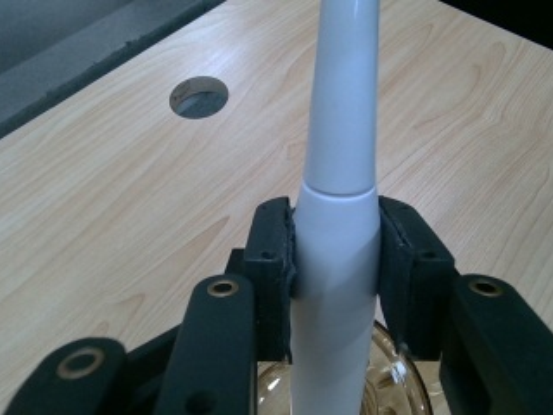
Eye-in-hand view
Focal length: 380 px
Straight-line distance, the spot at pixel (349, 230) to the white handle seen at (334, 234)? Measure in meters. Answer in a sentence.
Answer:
The white handle seen at (334, 234) lies at a distance from the spot at pixel (349, 230) of about 0.004 m.
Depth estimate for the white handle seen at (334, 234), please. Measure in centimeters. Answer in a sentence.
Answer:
The camera sees the white handle seen at (334, 234) at a depth of 8.8 cm.
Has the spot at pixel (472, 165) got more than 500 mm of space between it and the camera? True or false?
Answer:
false
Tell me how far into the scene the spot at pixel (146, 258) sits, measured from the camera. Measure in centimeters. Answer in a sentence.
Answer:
The range from the camera to the spot at pixel (146, 258) is 24.7 cm.
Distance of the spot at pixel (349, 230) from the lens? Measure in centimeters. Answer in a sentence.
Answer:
The spot at pixel (349, 230) has a depth from the camera of 8.8 cm.
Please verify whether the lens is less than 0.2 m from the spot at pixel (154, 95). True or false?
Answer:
false
